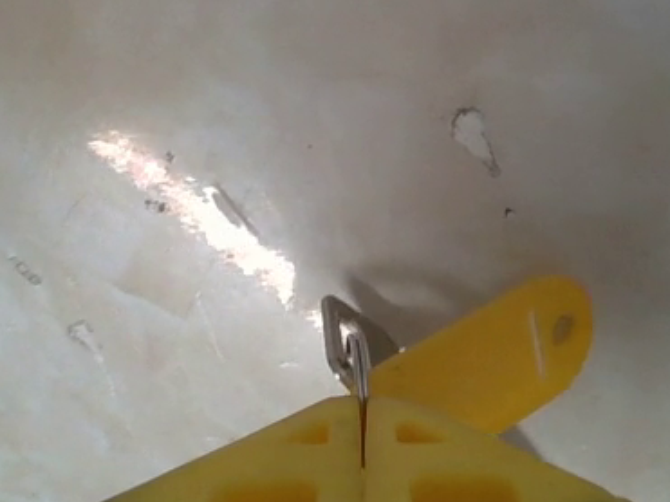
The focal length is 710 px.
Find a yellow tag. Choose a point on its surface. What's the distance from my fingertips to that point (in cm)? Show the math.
Where the fingertips would meet: at (366, 434), depth: about 9.3 cm
Yellow tag: at (488, 371), depth: about 11.5 cm
Ahead = object depth - fingertip depth = 11.5 - 9.3 = 2.2 cm
Right of the fingertips: about 2.0 cm
Down from the fingertips: about -0.2 cm
Straight-line distance = sqrt(ahead^2 + right^2 + down^2) = sqrt(2.2^2 + 2.0^2 + (-0.2)^2) = 3.0 cm
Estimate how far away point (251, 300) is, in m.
0.126
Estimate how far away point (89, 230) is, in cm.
12.7
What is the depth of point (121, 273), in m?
0.128
